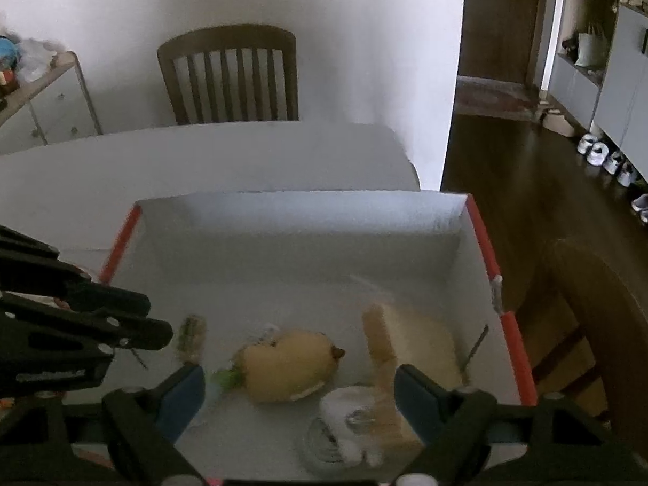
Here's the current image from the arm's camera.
<question>Please state how far the box @ (245, 261) has to travel left/right, up/down and forward/back, in directions relative to the camera, to get to the yellow plush toy @ (287, 369). Measure in cm.</question>
<answer>4.1 centimeters to the right, 8.0 centimeters down, 8.5 centimeters back</answer>
<question>Is the yellow plush toy narrow enough to fit between fingers with a 7 centimeters opening?</question>
<answer>yes</answer>
